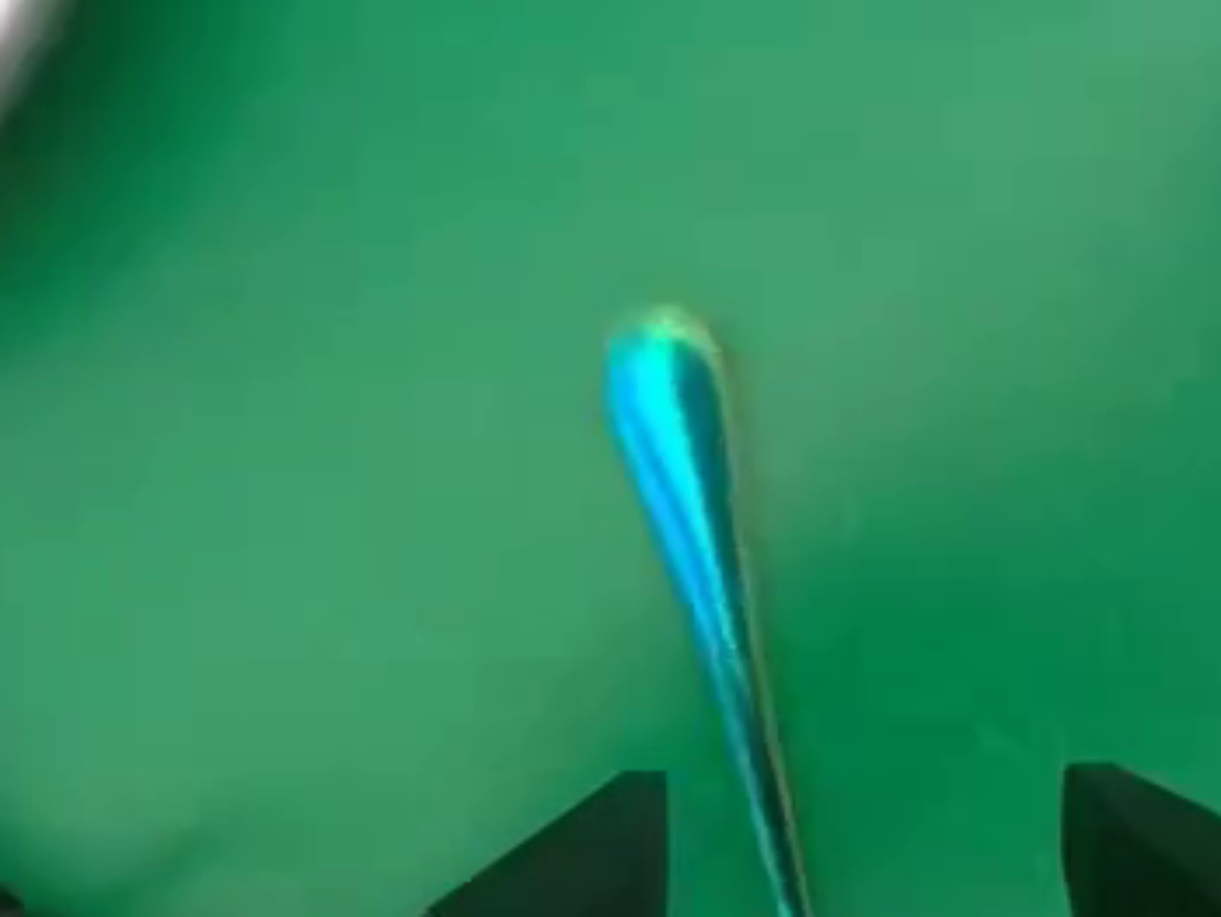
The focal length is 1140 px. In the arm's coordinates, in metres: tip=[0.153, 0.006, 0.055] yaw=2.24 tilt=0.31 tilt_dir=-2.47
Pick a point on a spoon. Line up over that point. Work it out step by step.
Spoon: pixel (668, 374)
Going straight down, the gripper lands at: (827, 732)
Gap right in the picture ≈ -0.024 m
Gap up in the picture ≈ 0.056 m
Picture right, in the arm's axes = (cos(yaw), sin(yaw)) = (cos(2.24), sin(2.24)) = (-0.620, 0.784)
Picture up, in the arm's axes = (-sin(yaw), cos(yaw)) = (-0.784, -0.620)
Move = gap right × picture right + gap up × picture up = -0.024 × (-0.620, 0.784) + 0.056 × (-0.784, -0.620) = (-0.029, -0.054) m
Goal = tip + move = (0.153, 0.006) + (-0.029, -0.054) = (0.124, -0.048) m
Distance to move = √((-0.029)² + (-0.054)²) = 0.061 m
Lined up to begin with (within 0.02 m)? 0.061 ≥ 0.02, so no
